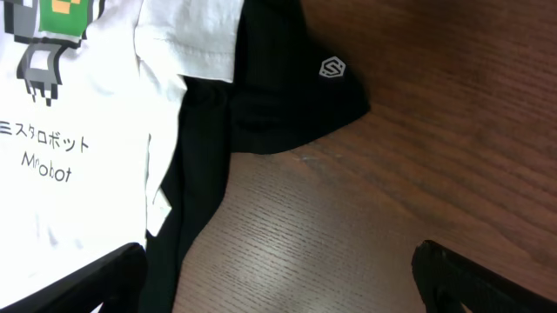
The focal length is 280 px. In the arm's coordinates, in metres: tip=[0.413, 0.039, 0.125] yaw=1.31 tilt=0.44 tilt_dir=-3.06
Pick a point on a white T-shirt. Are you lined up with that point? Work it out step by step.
White T-shirt: pixel (93, 88)
Spot straight below the gripper: (305, 191)
Error right in the image ≈ -0.164 m
Error up in the image ≈ 0.079 m
Image right, in the arm's axes = (cos(yaw), sin(yaw)) = (cos(1.31), sin(1.31)) = (0.258, 0.966)
Image up, in the arm's axes = (-sin(yaw), cos(yaw)) = (-0.966, 0.258)
Move = error right · image right + error up · image up = -0.164 · (0.258, 0.966) + 0.079 · (-0.966, 0.258) = (-0.119, -0.138) m
Goal = tip + move = (0.413, 0.039) + (-0.119, -0.138) = (0.294, -0.099) m
Distance to move = √((-0.119)² + (-0.138)²) = 0.182 m
Lined up (within 0.02 m)? 0.182 ≥ 0.02, so no
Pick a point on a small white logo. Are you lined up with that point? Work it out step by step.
Small white logo: pixel (333, 66)
Spot straight below the gripper: (305, 191)
Error right in the image ≈ 0.020 m
Error up in the image ≈ 0.094 m
Image right, in the arm's axes = (cos(yaw), sin(yaw)) = (cos(1.31), sin(1.31)) = (0.258, 0.966)
Image up, in the arm's axes = (-sin(yaw), cos(yaw)) = (-0.966, 0.258)
Move = error right · image right + error up · image up = 0.020 · (0.258, 0.966) + 0.094 · (-0.966, 0.258) = (-0.086, 0.044) m
Goal = tip + move = (0.413, 0.039) + (-0.086, 0.044) = (0.327, 0.083) m
Distance to move = √((-0.086)² + 0.044²) = 0.097 m
Lined up (within 0.02 m)? 0.097 ≥ 0.02, so no
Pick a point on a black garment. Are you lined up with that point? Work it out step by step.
Black garment: pixel (262, 116)
Spot straight below the gripper: (305, 191)
Error right in the image ≈ -0.032 m
Error up in the image ≈ 0.058 m
Image right, in the arm's axes = (cos(yaw), sin(yaw)) = (cos(1.31), sin(1.31)) = (0.258, 0.966)
Image up, in the arm's axes = (-sin(yaw), cos(yaw)) = (-0.966, 0.258)
Move = error right · image right + error up · image up = -0.032 · (0.258, 0.966) + 0.058 · (-0.966, 0.258) = (-0.064, -0.016) m
Goal = tip + move = (0.413, 0.039) + (-0.064, -0.016) = (0.349, 0.023) m
Distance to move = √((-0.064)² + (-0.016)²) = 0.066 m
Lined up (within 0.02 m)? 0.066 ≥ 0.02, so no
